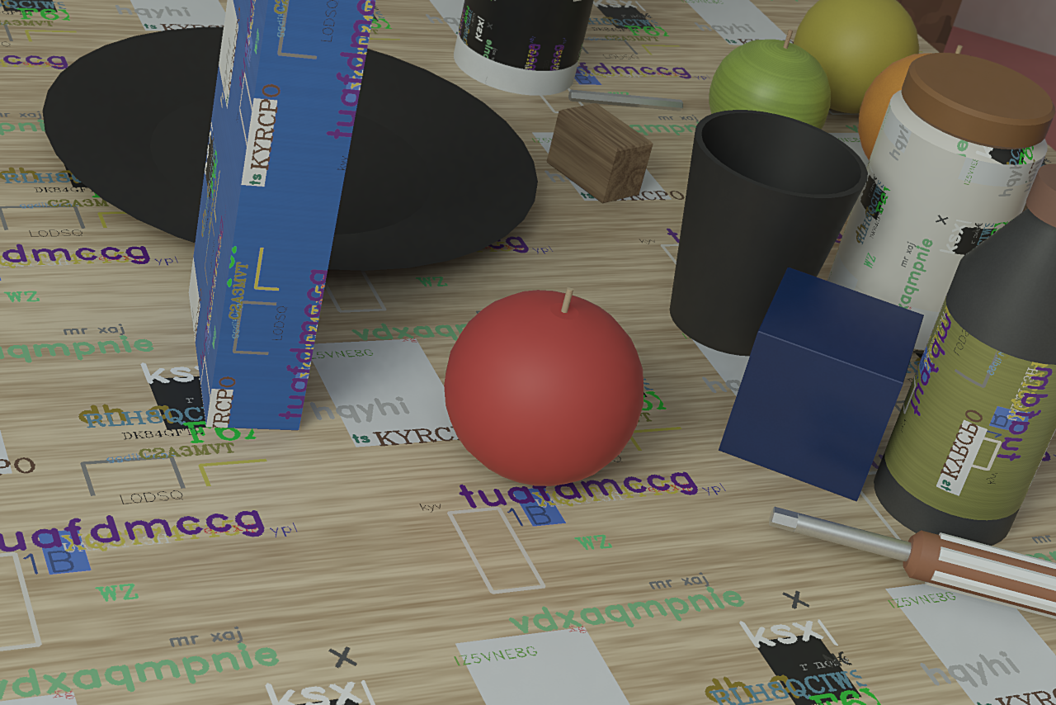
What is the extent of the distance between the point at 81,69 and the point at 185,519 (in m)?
0.319

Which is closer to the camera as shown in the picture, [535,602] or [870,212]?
[535,602]

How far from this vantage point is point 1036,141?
822 millimetres

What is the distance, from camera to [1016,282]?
0.697 m

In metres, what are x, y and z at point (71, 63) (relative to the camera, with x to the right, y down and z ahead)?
(-0.231, -0.146, 0.938)

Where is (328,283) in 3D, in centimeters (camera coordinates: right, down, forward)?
(-8.8, -3.0, 81.8)

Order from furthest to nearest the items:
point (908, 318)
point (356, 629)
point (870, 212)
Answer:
1. point (870, 212)
2. point (908, 318)
3. point (356, 629)

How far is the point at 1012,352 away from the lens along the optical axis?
2.306 ft

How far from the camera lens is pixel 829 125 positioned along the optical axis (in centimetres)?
107.4

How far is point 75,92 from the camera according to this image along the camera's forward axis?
88.2 centimetres

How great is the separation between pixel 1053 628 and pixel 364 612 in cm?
27.2

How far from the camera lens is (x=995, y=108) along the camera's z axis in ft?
2.669

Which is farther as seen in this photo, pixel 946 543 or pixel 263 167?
pixel 946 543

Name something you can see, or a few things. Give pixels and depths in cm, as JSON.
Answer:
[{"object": "block", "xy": [821, 383], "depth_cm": 74.3}]

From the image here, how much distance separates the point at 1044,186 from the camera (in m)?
0.689

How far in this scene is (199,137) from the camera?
2.934 feet

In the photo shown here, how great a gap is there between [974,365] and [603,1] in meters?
0.513

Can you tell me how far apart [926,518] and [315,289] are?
26.3cm
